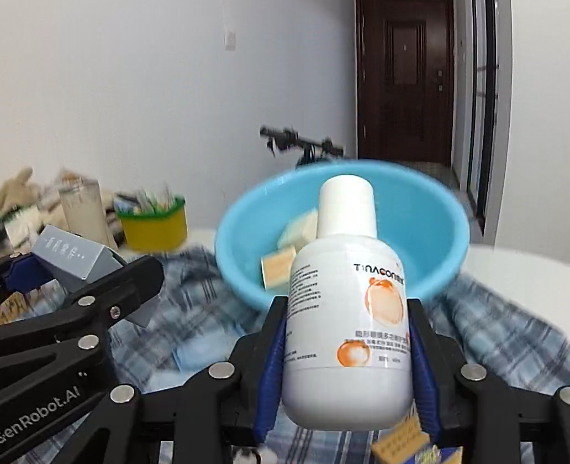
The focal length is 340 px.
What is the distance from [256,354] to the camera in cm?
9.0

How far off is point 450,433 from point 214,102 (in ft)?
4.81

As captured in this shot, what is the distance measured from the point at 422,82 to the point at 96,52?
381.2 centimetres

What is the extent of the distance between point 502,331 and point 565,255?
5.275 ft

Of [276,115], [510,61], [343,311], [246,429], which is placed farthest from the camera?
[276,115]

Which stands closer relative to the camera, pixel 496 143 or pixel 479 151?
pixel 496 143

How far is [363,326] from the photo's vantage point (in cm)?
8.7

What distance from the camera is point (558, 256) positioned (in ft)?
4.51

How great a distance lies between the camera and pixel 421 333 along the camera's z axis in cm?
9.1

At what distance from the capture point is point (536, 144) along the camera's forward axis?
4.017 ft

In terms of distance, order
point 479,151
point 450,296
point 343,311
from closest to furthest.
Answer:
1. point 343,311
2. point 450,296
3. point 479,151

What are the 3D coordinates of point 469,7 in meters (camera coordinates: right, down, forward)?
(1.669, -2.170, 2.374)

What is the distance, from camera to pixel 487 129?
2.17 meters

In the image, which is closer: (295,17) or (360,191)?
(360,191)

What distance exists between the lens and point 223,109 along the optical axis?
1.43 metres

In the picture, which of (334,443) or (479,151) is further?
(479,151)

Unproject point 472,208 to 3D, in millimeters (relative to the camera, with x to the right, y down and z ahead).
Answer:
(1624, -197, 2640)

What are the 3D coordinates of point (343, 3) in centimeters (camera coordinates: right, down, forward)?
(52.5, -243.9, 300.1)

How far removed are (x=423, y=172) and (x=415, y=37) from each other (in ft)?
5.54

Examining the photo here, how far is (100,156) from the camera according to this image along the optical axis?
0.86 m

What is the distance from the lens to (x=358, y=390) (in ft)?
0.26

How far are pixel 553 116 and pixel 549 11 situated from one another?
0.52m

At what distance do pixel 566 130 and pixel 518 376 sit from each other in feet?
4.90
